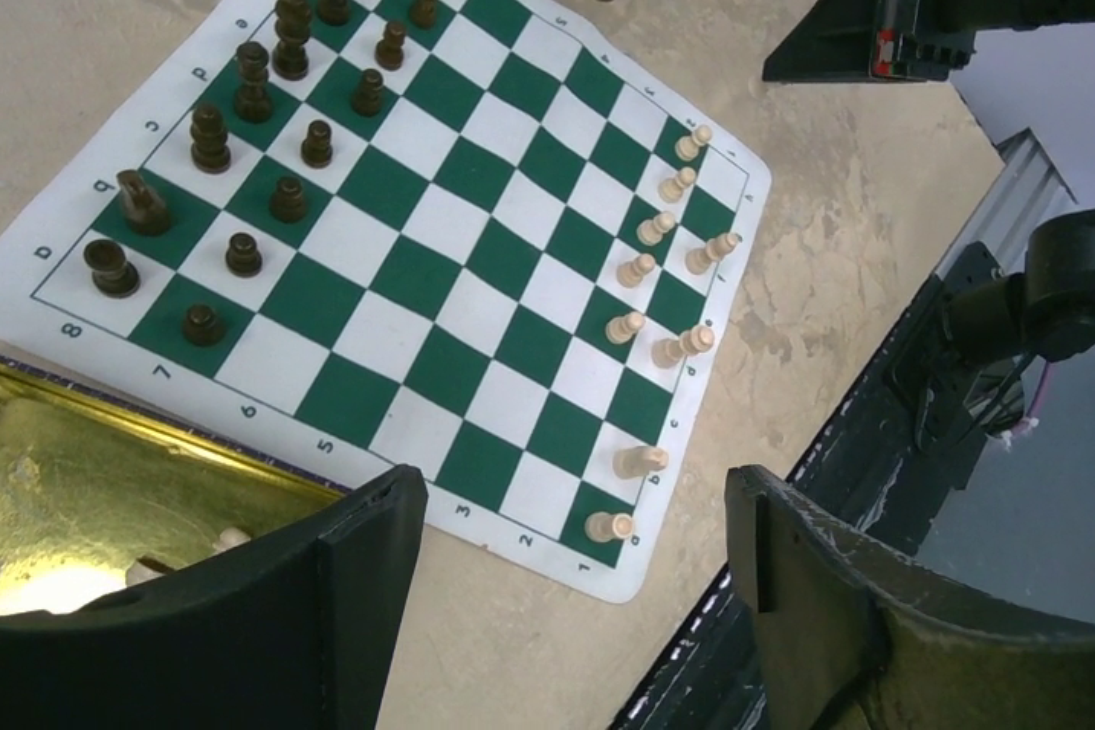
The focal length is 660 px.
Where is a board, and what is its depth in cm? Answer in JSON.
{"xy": [416, 352], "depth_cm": 33.6}
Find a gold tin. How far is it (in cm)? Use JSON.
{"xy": [96, 486], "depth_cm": 26.1}
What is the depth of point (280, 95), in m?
0.333
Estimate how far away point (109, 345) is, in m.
0.276
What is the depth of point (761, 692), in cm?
38.5
